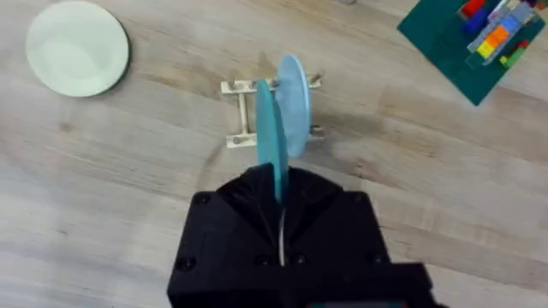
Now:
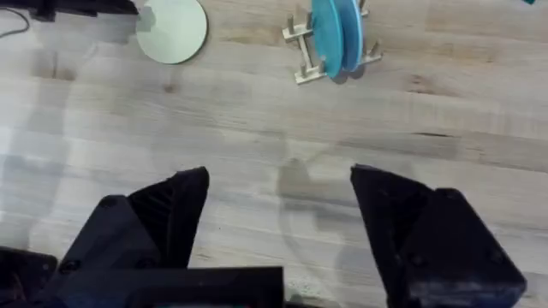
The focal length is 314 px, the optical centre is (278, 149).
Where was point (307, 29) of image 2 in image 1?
[250, 88]
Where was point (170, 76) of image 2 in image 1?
[71, 112]
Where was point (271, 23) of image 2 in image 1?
[211, 69]
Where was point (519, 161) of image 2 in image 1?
[440, 259]
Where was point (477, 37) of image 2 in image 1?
[424, 129]
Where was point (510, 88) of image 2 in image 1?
[445, 186]
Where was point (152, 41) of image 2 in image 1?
[49, 60]
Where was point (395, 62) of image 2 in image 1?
[340, 140]
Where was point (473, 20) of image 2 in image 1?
[423, 110]
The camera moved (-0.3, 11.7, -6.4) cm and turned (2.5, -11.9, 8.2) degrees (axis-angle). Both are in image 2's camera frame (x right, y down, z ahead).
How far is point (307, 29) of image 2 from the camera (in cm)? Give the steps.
Match in image 1: (250, 88)
Lens distortion: small
Without the rotation = (250, 88) rotated by (-2.5, 11.9, -8.2) degrees = (308, 102)
Parallax in y = 102 - 29 = 73 px
Pixels from centre = 102 - 149 = -47 px
Depth = (focal length × move down - pixels from centre × move ahead) / parallax = (314 × 11.7 - (-47) × (-6.4)) / 73 = (3673.8 - 300.8) / 73 = 3373 / 73 = 46.2 cm
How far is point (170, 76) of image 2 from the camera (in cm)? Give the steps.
Match in image 1: (71, 112)
Lens distortion: small
Without the rotation = (71, 112) rotated by (-2.5, 11.9, -8.2) degrees = (153, 151)
Parallax in y = 151 - 76 = 75 px
Pixels from centre = 151 - 149 = 2 px
Depth = (focal length × move down - pixels from centre × move ahead) / parallax = (314 × 11.7 - 2 × (-6.4)) / 75 = (3673.8 - (-12.8)) / 75 = 3686.6 / 75 = 49.2 cm
